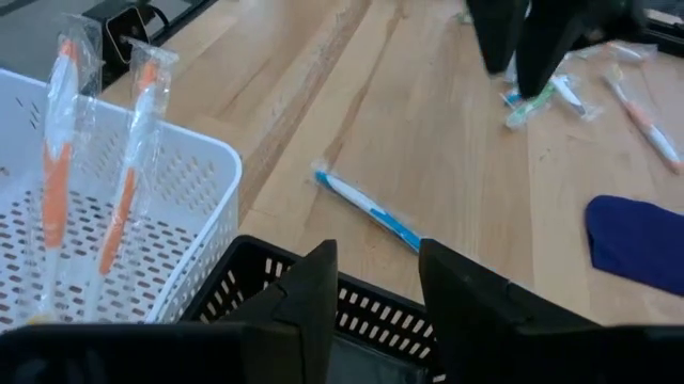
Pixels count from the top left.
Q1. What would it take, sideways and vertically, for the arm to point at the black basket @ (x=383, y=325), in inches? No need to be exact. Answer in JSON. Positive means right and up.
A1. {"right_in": 1, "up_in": -4}

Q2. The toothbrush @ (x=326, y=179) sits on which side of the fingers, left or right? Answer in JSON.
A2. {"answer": "left"}

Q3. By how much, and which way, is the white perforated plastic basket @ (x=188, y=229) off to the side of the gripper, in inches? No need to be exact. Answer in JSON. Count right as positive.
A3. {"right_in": -5}

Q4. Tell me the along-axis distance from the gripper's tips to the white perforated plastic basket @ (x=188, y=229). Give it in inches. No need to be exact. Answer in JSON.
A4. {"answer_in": 5}

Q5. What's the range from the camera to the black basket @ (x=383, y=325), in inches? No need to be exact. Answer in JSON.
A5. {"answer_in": 8}

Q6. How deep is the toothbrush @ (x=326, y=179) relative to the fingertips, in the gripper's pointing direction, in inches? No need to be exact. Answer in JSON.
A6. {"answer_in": 7}

